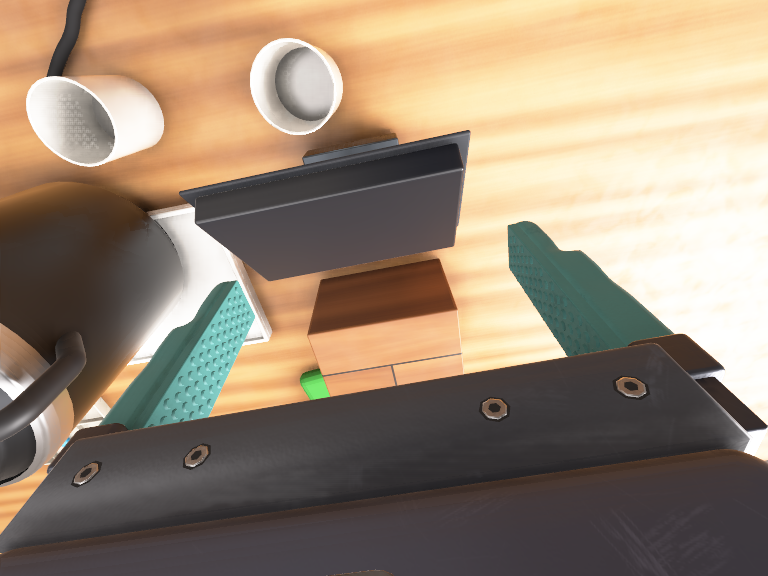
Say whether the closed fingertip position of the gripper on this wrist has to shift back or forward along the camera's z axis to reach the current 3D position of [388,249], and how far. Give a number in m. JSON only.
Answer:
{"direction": "forward", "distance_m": 0.114}

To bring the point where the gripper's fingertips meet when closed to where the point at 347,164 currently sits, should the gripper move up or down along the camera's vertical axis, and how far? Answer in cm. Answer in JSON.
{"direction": "up", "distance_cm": 6.2}

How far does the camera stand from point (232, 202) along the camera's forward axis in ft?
0.662

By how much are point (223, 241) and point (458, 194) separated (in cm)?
14.4

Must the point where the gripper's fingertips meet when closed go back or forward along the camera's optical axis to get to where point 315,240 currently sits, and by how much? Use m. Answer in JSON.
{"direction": "forward", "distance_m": 0.086}

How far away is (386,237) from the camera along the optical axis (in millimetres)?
249

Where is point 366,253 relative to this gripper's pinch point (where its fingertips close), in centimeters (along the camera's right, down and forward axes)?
(-0.8, -1.9, 11.5)

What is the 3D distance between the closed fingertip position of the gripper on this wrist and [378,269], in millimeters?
326

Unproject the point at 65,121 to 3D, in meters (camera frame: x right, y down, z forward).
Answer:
(-0.296, -0.155, 0.340)

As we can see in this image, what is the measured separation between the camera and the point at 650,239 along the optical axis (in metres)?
0.471

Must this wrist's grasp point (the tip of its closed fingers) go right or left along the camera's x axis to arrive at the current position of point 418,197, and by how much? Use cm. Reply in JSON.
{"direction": "right", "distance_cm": 2.4}

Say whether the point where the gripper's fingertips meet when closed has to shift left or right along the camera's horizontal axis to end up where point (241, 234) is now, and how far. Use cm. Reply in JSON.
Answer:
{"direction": "left", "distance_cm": 8.1}

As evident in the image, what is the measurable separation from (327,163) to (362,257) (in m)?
0.089

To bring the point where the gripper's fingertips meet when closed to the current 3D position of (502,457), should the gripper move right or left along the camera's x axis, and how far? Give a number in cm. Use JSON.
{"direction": "right", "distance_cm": 2.1}

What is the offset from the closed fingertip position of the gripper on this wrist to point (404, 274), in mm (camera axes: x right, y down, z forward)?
(30, -11, 302)

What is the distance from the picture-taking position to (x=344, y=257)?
10.58 inches

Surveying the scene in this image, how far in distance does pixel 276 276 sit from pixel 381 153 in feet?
0.443

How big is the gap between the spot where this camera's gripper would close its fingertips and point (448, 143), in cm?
9.3

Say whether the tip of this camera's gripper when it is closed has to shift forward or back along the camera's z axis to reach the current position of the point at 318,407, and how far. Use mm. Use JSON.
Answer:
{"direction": "back", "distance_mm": 87}

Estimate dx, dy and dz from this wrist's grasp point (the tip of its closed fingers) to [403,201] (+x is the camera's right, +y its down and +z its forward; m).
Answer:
(0.016, -0.044, 0.058)
